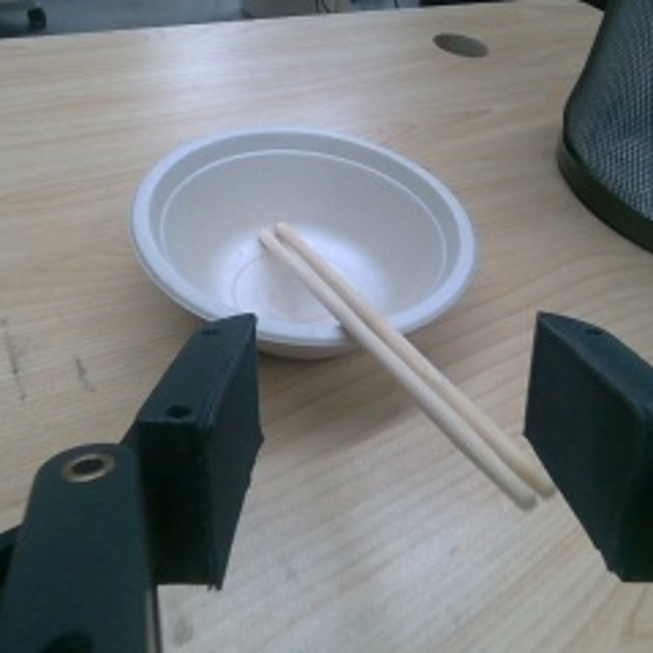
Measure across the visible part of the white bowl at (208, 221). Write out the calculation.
True size ≈ 12.8 cm
Opposite edges: (134, 243), (474, 243)
Size in pixels = 474 - 134 = 340 px
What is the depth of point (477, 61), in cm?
48.3
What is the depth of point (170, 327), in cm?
23.8
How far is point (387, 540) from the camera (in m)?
0.190
